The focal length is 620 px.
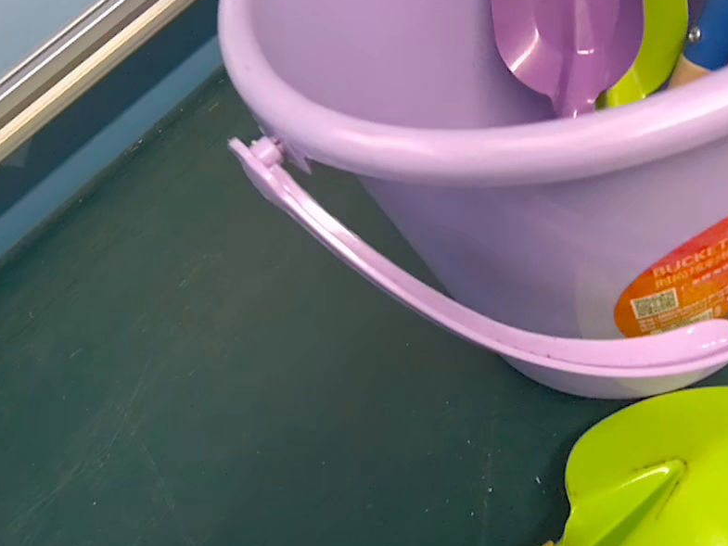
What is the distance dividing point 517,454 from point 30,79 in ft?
1.257

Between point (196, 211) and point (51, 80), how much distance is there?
126 millimetres

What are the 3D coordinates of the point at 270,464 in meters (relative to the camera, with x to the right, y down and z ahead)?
(-0.041, 0.086, 0.313)

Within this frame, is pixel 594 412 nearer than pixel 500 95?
Yes

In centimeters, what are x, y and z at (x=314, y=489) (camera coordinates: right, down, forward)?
(-1.9, 9.3, 29.6)

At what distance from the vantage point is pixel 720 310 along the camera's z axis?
0.169 metres

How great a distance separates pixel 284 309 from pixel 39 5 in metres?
0.278

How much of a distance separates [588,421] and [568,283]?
120mm

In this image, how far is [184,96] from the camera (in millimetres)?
517

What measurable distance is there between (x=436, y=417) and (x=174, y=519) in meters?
0.134

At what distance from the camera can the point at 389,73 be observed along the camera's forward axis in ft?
0.790

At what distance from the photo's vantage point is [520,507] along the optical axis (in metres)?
0.250

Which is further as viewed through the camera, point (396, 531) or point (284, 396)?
point (284, 396)

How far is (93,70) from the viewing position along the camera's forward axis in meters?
0.456

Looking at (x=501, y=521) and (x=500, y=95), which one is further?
(x=500, y=95)

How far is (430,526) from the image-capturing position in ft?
0.863

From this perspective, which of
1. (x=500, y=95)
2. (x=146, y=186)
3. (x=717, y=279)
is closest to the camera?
(x=717, y=279)

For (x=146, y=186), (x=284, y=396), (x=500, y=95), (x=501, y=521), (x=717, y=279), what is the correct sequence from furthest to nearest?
(x=146, y=186)
(x=284, y=396)
(x=500, y=95)
(x=501, y=521)
(x=717, y=279)

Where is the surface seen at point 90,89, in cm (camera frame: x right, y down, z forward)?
(-18.2, -11.9, 47.4)

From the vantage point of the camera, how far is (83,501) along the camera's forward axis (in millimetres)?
351

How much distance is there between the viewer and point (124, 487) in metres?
0.344

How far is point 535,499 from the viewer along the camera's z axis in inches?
9.79

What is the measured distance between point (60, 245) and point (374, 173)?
397mm
